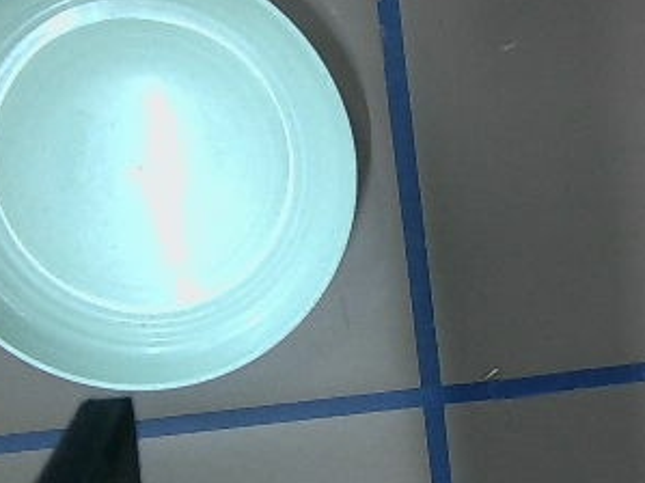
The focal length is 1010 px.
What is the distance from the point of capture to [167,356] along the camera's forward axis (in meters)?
0.473

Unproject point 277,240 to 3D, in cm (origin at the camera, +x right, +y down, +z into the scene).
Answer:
(-2.0, -0.1, 46.3)

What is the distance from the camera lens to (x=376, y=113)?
453mm

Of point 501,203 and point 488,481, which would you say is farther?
point 488,481

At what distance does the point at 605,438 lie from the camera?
49.5 centimetres

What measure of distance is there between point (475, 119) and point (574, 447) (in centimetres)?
17.1

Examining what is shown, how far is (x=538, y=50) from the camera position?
1.449 feet

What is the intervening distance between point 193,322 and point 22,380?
3.70 inches

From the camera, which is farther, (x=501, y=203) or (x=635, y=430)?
(x=635, y=430)

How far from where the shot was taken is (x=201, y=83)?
17.57 inches

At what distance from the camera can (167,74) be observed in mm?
446

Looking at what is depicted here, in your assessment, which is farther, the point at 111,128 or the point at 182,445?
the point at 182,445

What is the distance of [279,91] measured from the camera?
44.1 centimetres

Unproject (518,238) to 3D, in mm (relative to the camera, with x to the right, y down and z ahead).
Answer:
(91, -2, 467)

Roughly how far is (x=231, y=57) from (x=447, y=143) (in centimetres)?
10.4

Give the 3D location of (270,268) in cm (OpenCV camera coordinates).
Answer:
(-2.3, 1.2, 46.5)

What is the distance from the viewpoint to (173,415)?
19.77 inches

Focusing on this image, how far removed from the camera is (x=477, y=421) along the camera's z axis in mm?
495

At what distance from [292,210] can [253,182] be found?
0.022 meters

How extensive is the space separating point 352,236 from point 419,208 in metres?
0.034

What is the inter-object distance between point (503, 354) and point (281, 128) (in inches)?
6.01
